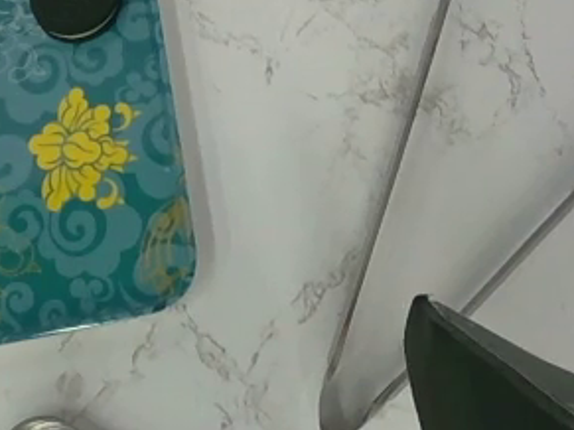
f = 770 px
Operator: Find the depth of pixel (448, 190).
Robot: 14 in
Operator: How far does the camera sit from pixel (513, 83)?
Robot: 14 in
Operator: please estimate depth for pixel (446, 346)
Robot: 5 in
Operator: Estimate the camera's range to pixel (62, 223).
Robot: 14 in
Operator: Using depth, how far is pixel (513, 83) from pixel (448, 190)?
Robot: 2 in
Operator: What's the depth of pixel (123, 409) in this frame?
Robot: 13 in
